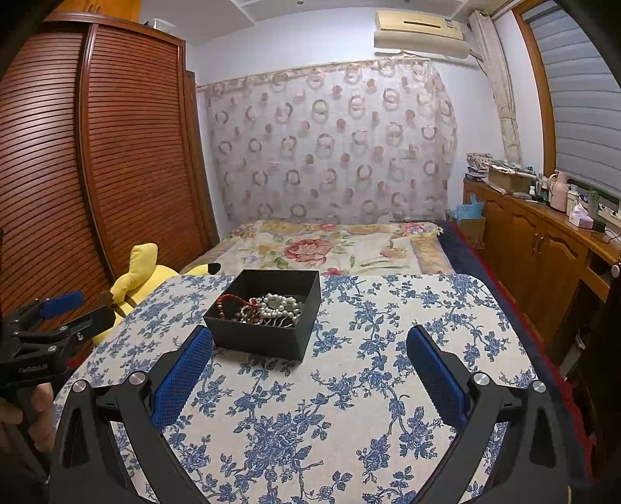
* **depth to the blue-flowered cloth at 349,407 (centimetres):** 21.1
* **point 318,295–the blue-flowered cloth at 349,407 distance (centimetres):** 17.6
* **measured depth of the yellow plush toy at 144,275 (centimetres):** 64.1
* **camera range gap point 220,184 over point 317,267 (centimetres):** 116.4
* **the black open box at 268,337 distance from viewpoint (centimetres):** 26.6
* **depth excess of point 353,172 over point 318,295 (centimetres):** 165.4
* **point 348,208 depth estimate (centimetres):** 215.9
